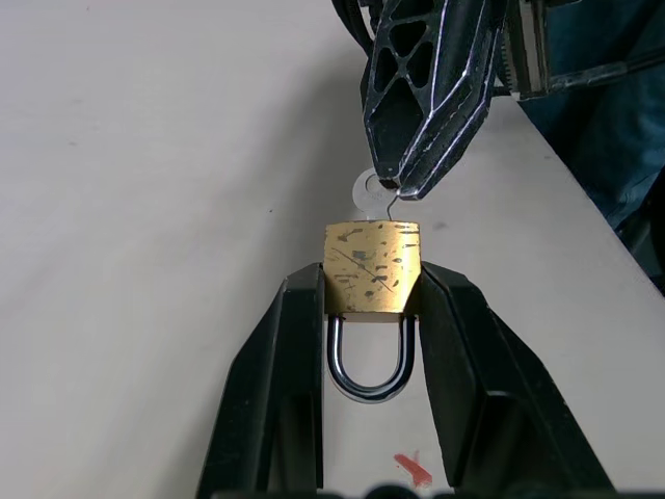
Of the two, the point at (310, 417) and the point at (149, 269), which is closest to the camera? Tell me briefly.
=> Looks like the point at (310, 417).
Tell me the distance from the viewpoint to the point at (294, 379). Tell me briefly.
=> About 6.3 centimeters.
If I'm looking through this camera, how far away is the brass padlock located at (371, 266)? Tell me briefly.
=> It's about 9.2 centimeters away.
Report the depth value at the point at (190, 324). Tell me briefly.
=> About 17.0 centimeters from the camera.
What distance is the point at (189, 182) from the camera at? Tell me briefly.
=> Depth: 21.4 centimeters.
